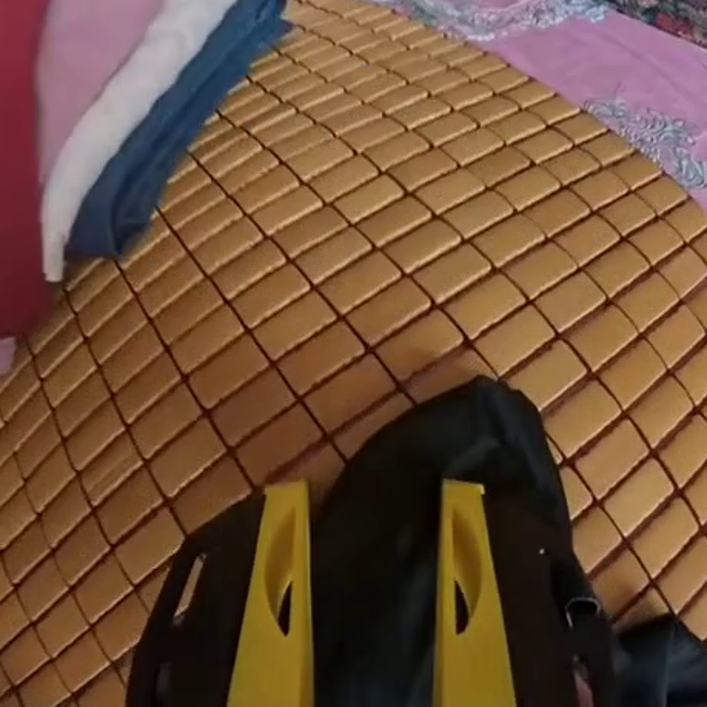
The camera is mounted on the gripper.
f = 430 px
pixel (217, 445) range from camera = 182 millimeters
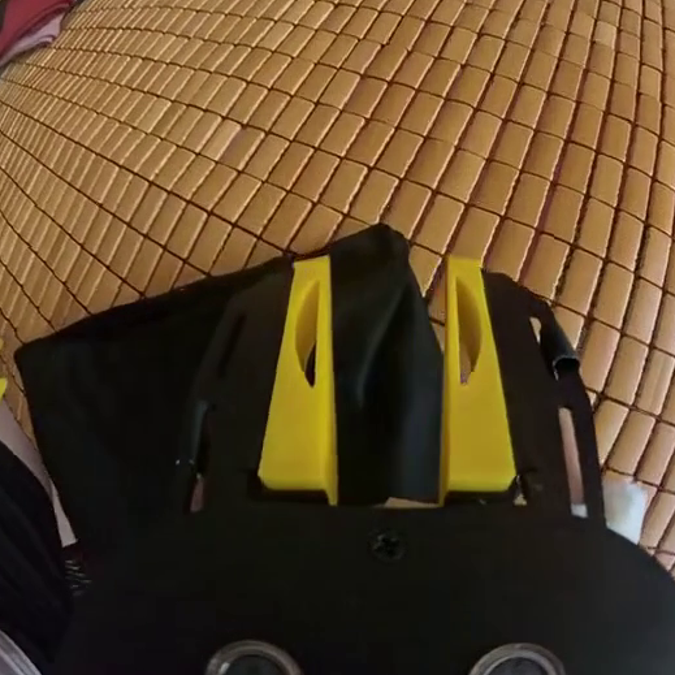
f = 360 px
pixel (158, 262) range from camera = 267 millimeters
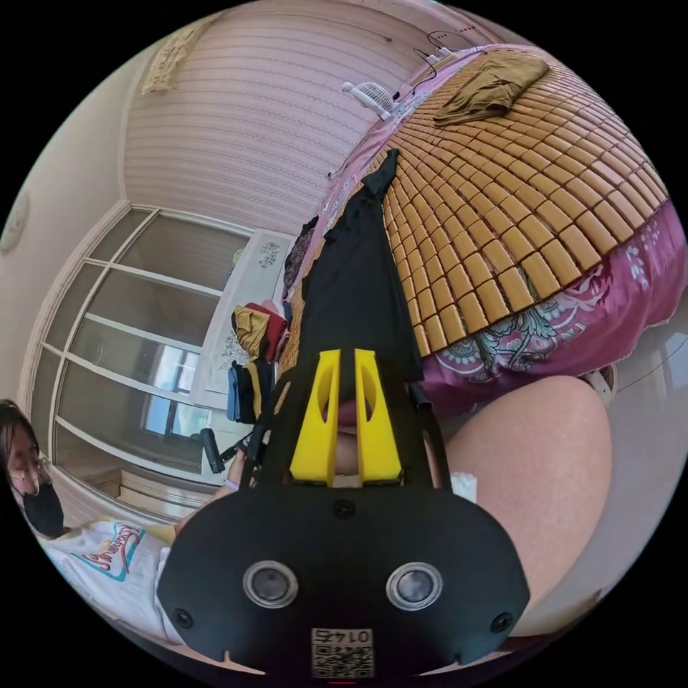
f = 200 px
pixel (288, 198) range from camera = 1722 millimeters
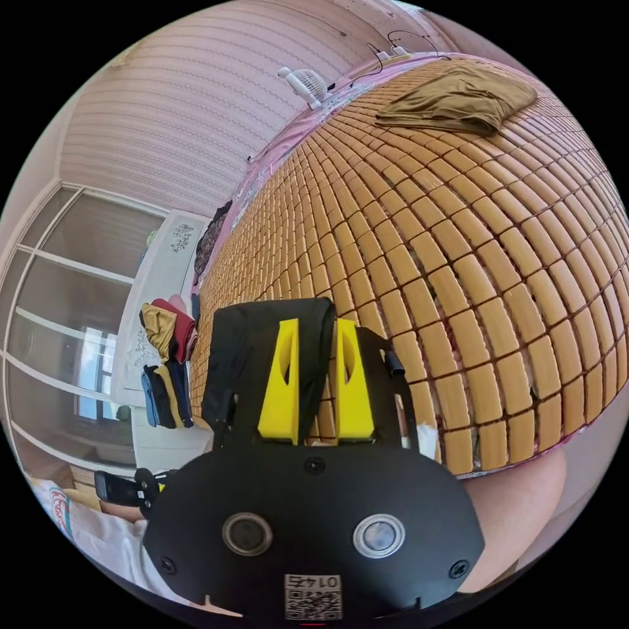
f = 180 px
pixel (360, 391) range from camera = 71 millimeters
